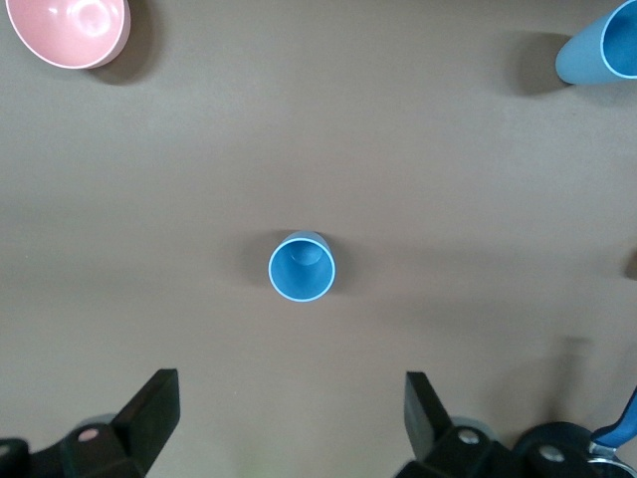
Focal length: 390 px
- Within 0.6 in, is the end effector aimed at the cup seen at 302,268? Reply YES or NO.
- NO
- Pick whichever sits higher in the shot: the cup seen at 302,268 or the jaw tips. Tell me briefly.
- In the shot, the cup seen at 302,268 appears higher than the jaw tips.
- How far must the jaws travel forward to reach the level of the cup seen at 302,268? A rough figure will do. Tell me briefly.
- 15 in ahead.
